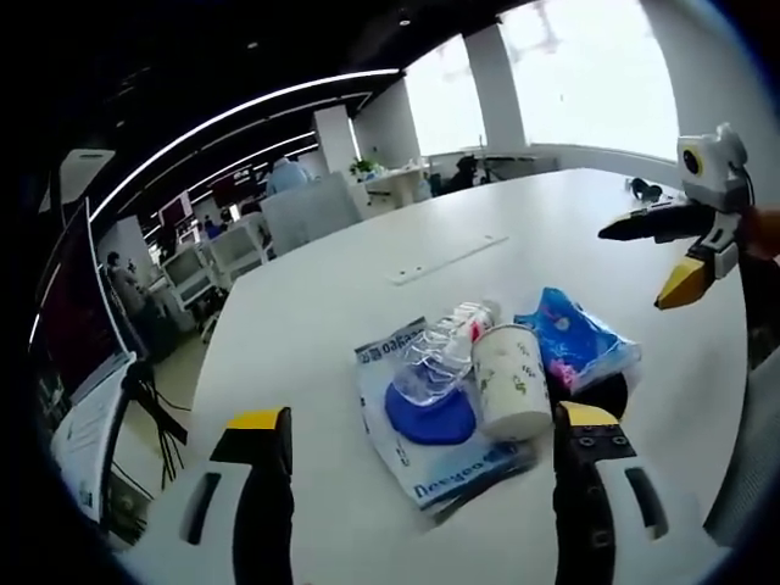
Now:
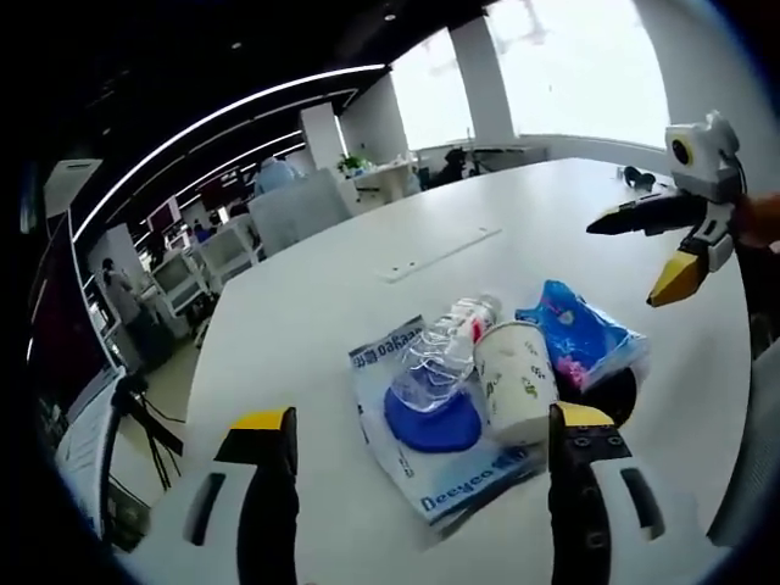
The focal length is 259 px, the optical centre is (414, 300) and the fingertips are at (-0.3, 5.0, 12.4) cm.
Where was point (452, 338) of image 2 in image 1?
[452, 338]
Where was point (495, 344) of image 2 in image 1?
[491, 345]
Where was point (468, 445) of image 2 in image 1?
[463, 439]
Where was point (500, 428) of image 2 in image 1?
[490, 423]
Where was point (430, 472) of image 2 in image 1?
[426, 462]
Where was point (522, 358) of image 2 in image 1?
[514, 358]
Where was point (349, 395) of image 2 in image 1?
[352, 388]
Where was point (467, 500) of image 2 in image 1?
[457, 489]
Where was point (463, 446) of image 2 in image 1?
[458, 440]
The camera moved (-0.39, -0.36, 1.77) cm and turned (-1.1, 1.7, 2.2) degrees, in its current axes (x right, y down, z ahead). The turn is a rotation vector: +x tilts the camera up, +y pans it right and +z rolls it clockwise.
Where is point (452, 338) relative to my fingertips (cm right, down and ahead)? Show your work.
Match in image 1: (452, 338)
Lens distortion: small
Corrected for the turn = (452, 338) rotated by (1.1, -1.7, -2.2) degrees = (445, 331)
Shift in x = 445 − 452 = -7 px, too small to triangulate
Depth ≈ 22.6 cm
Right of the camera = (x − centre x) × depth / focal length = (452 − 414) × 22.6 / 259 = 3.3 cm
Down from the camera = (y − centre y) × depth / focal length = (338 − 300) × 22.6 / 259 = 3.3 cm
Offset = (right, down, depth) − fingertips = (3.3, 3.3, 22.6) − (-0.3, 5.0, 12.4) = (3.6, -1.7, 10.2) cm
Between the fingers? no
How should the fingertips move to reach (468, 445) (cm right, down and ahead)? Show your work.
Match in image 1: (463, 439)
Lens distortion: too large to triangulate
Depth ≈ 18.5 cm
Right of the camera ≈ 4.4 cm
Down from the camera ≈ 11.9 cm
Offset = (right, down, depth) − fingertips = (4.4, 11.9, 18.5) − (-0.3, 5.0, 12.4) = (4.7, 6.9, 6.1) cm
Between the fingers? no
